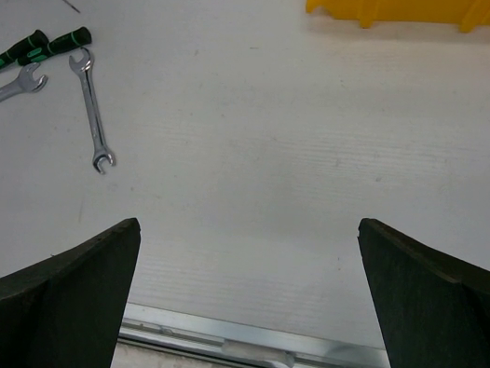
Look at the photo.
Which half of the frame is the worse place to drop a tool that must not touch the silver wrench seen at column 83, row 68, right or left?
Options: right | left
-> left
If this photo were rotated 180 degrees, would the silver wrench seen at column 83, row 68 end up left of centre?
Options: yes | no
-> no
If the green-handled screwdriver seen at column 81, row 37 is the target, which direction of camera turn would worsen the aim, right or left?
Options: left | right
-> right
